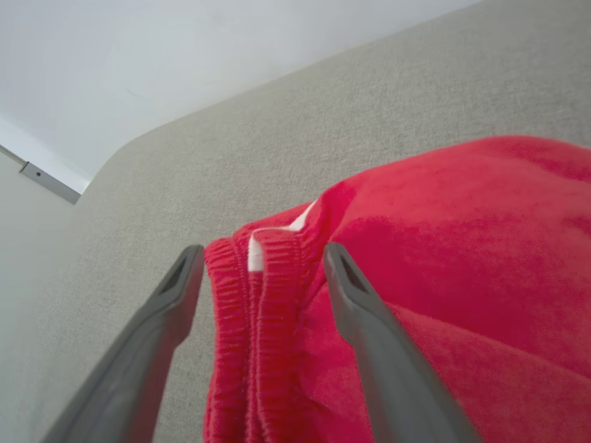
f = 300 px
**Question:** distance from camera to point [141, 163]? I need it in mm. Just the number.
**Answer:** 401

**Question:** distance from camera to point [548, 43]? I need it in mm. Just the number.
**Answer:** 183

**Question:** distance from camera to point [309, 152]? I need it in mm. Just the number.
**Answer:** 224

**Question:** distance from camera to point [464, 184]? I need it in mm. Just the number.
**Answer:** 132

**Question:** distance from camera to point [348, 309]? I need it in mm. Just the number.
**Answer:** 82

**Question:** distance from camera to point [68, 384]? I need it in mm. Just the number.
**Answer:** 227

